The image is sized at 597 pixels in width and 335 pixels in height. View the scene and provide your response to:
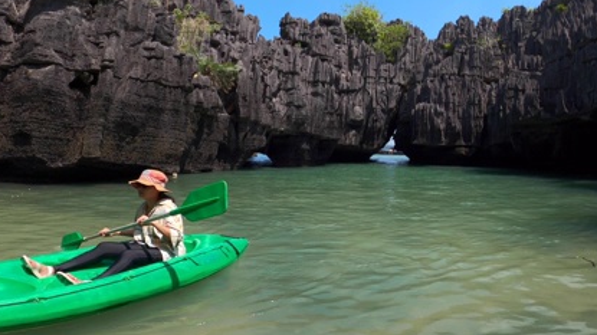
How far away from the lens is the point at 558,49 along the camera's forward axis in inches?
1124

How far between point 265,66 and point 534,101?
1436 centimetres

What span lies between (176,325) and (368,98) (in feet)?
112

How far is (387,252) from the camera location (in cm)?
868

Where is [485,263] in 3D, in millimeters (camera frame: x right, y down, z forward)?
(2499, 1288, 7789)

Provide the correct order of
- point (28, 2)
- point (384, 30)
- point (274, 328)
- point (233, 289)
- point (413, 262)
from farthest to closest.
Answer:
point (384, 30) → point (28, 2) → point (413, 262) → point (233, 289) → point (274, 328)

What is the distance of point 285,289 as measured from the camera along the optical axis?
666cm

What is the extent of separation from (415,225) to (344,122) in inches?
1043

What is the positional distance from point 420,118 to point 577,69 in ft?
37.5

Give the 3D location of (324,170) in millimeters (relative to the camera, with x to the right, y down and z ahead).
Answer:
(1414, 144, 31787)

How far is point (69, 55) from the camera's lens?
739 inches

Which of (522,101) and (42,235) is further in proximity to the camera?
(522,101)

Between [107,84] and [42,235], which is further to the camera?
[107,84]

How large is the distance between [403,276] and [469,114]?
30.2 metres

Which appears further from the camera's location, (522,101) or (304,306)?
(522,101)

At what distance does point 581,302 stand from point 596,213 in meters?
7.97

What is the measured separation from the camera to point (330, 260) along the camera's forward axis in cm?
808

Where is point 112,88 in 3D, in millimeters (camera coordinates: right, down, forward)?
(-6079, -2624, 19967)

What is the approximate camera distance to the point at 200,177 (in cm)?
2384

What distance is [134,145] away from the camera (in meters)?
20.9

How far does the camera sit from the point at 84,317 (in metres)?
5.61

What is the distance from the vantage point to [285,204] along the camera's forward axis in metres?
14.6

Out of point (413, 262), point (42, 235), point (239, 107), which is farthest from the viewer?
point (239, 107)
